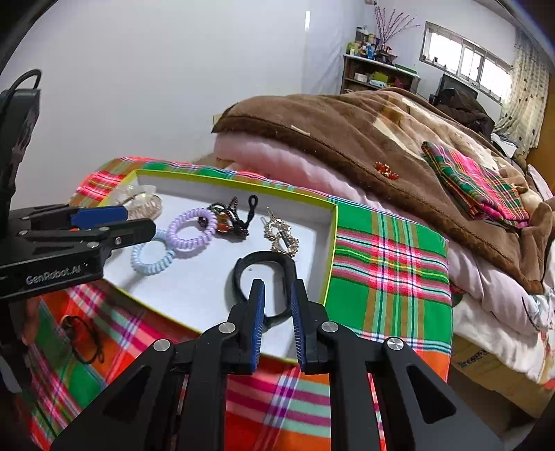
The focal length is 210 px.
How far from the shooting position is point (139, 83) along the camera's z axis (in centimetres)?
58.9

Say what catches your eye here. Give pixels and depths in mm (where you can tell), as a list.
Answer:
- purple coil tie (191,232)
- black hair tie (82,338)
- black band (265,281)
- light blue coil hair tie (153,258)
- pink quilt (278,156): 361 mm

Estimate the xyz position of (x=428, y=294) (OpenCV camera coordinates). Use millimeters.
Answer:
(158, 64, 174)

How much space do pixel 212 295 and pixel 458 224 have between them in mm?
404

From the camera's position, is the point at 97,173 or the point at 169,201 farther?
the point at 97,173

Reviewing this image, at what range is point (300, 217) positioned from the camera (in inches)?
8.93

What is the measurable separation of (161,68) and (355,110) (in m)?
0.81

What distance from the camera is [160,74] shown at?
2.074 ft

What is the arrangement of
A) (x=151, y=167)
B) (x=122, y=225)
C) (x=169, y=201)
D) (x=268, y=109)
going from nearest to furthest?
(x=122, y=225) < (x=169, y=201) < (x=151, y=167) < (x=268, y=109)

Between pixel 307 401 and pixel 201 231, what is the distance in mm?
190

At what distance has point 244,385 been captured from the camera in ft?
0.41

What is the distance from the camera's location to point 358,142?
39.2 centimetres

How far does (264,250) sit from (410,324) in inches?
6.07

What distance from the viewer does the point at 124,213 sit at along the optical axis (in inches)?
6.52

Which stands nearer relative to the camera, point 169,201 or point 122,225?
point 122,225

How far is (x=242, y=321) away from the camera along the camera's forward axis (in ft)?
0.28

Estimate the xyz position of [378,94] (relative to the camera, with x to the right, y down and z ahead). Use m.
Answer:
(0.446, -0.598, 0.704)

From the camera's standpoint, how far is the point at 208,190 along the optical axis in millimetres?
241
